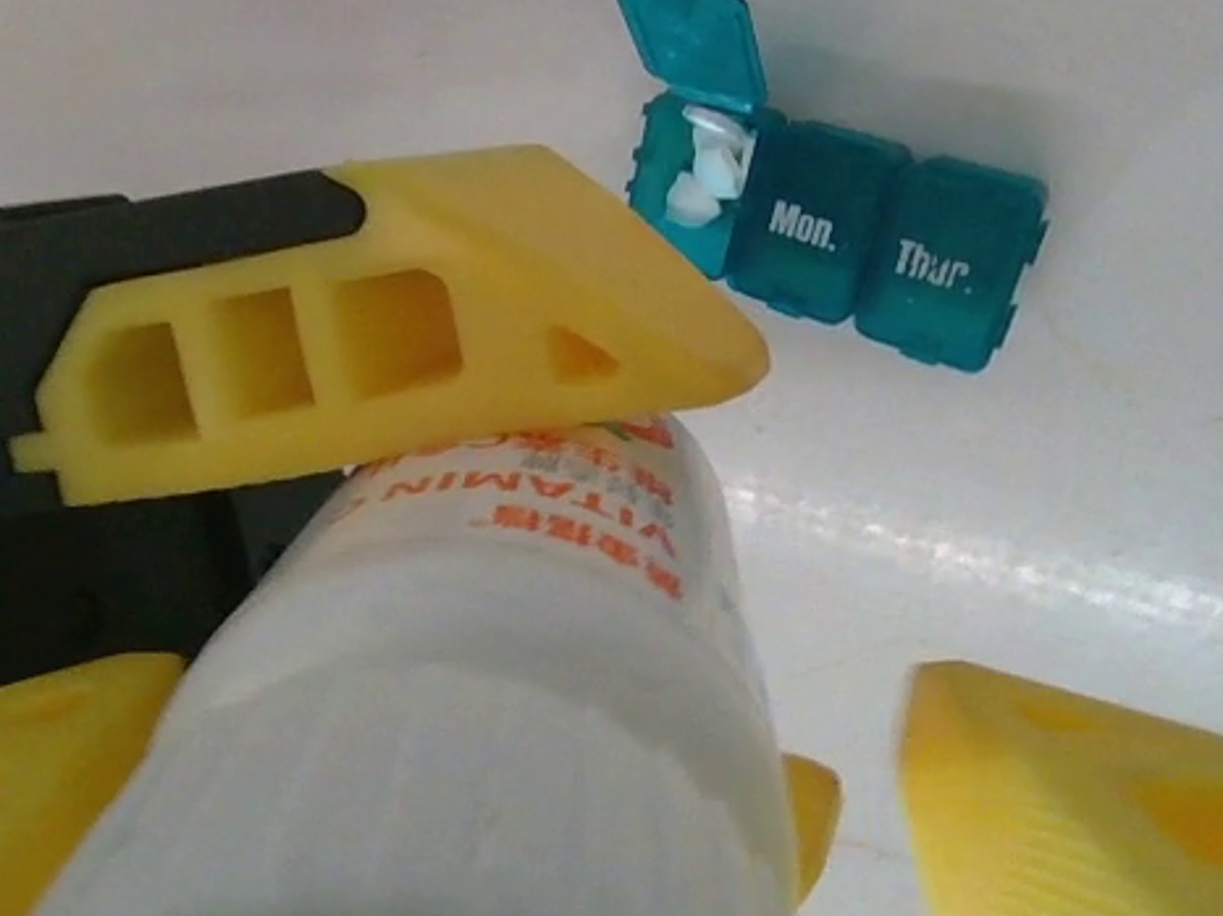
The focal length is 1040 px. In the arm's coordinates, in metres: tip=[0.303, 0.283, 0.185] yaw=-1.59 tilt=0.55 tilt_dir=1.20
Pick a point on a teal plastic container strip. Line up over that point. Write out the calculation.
Teal plastic container strip: at (854, 248)
Where the gripper would land: (889, 330)
Offset right in the image ≈ -0.009 m
Offset up in the image ≈ 0.016 m
Image right, in the arm's axes = (cos(yaw), sin(yaw)) = (cos(-1.59), sin(-1.59)) = (-0.019, -1.000)
Image up, in the arm's axes = (-sin(yaw), cos(yaw)) = (1.000, -0.019)
Move = offset right × image right + offset up × image up = -0.009 × (-0.019, -1.000) + 0.016 × (1.000, -0.019) = (0.016, 0.009) m
Target = tip + move = (0.303, 0.283) + (0.016, 0.009) = (0.319, 0.292) m
Distance to move = √(0.016² + 0.009²) = 0.018 m
Lined up before moving (within 0.02 m)? 0.018 < 0.02, so yes
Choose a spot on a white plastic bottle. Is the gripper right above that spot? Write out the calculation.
White plastic bottle: at (489, 762)
Where the gripper would land: (889, 330)
Offset right in the image ≈ 0.017 m, ignoring height (the point only appears left of the landing spot because of the viewpoint)
Offset up in the image ≈ 0.026 m, ignoring height (the point only appears below the landing spot because of the viewpoint)
Image right, in the arm's axes = (cos(yaw), sin(yaw)) = (cos(-1.59), sin(-1.59)) = (-0.019, -1.000)
Image up, in the arm's axes = (-sin(yaw), cos(yaw)) = (1.000, -0.019)
Move = offset right × image right + offset up × image up = 0.017 × (-0.019, -1.000) + 0.026 × (1.000, -0.019) = (0.026, -0.017) m
Target = tip + move = (0.303, 0.283) + (0.026, -0.017) = (0.329, 0.266) m
Distance to move = √(0.026² + (-0.017)²) = 0.031 m
Lined up (within 0.02 m)? 0.031 ≥ 0.02, so no
